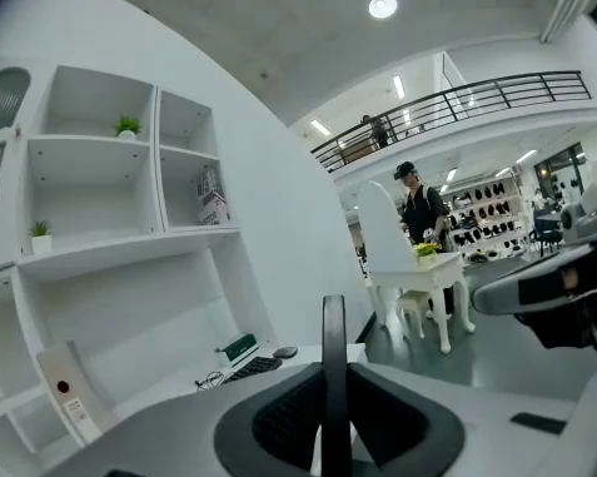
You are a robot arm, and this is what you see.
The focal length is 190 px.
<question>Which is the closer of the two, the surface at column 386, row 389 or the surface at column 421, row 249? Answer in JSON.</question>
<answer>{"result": "surface at column 386, row 389"}</answer>
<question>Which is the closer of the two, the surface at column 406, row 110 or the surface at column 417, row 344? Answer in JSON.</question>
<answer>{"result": "surface at column 417, row 344"}</answer>
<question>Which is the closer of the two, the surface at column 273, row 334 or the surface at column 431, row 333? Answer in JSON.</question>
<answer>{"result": "surface at column 273, row 334"}</answer>
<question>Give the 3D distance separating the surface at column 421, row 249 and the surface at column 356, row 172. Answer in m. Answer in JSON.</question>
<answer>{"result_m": 3.57}</answer>
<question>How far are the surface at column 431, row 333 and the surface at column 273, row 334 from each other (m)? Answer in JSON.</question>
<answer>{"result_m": 1.66}</answer>
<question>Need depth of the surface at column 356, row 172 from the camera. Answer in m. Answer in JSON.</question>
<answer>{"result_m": 4.37}</answer>
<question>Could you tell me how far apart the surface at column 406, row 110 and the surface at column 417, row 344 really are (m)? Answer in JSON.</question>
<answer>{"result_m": 4.95}</answer>
